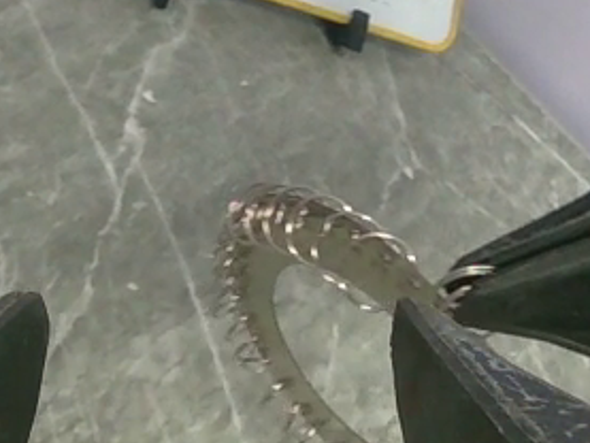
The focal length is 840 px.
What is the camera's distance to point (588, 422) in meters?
0.091

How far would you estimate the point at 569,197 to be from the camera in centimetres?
68.0

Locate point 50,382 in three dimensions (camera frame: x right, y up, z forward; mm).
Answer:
(-117, -77, 392)

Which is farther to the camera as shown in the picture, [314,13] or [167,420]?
[314,13]

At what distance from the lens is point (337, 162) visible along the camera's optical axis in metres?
0.573

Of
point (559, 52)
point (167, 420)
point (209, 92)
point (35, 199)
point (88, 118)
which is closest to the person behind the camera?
point (167, 420)

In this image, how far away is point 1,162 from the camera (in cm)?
44.7

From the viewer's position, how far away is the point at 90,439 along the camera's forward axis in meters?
0.386

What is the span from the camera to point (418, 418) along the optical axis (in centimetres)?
12.5

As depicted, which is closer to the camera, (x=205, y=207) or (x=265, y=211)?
(x=265, y=211)

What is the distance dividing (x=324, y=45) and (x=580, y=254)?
17.80 inches

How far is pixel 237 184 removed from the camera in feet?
1.703

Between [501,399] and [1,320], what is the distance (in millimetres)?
73

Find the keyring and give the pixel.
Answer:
(263,339)

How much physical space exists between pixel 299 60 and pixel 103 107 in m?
0.172

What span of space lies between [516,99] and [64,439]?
499 mm

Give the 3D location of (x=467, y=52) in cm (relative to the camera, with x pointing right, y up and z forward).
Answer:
(14.9, 14.7, 73.2)

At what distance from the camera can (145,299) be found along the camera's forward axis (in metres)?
0.443
